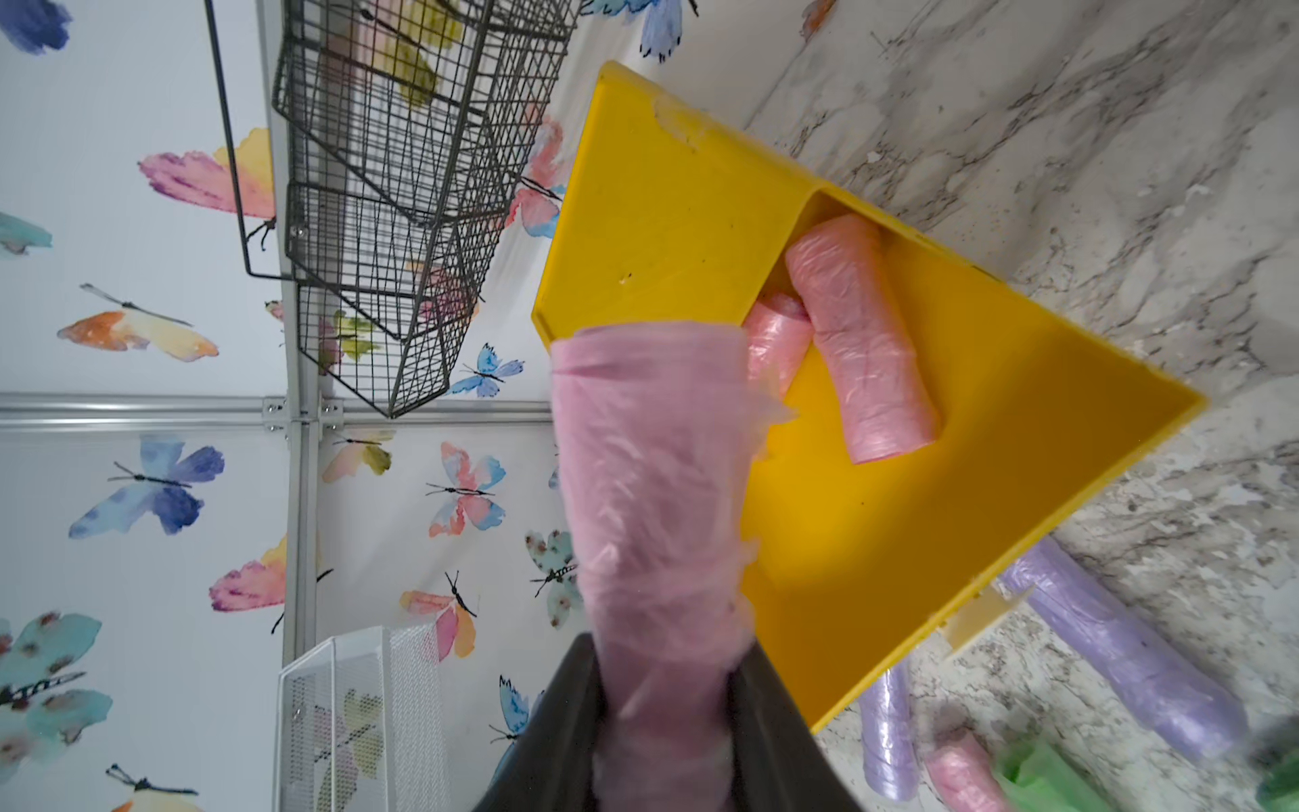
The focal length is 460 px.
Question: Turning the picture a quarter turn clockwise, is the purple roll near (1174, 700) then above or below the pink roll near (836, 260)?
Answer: Below

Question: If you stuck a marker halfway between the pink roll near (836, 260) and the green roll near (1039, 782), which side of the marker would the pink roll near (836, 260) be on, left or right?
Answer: Left

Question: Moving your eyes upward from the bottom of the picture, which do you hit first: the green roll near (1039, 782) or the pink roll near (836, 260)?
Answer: The green roll

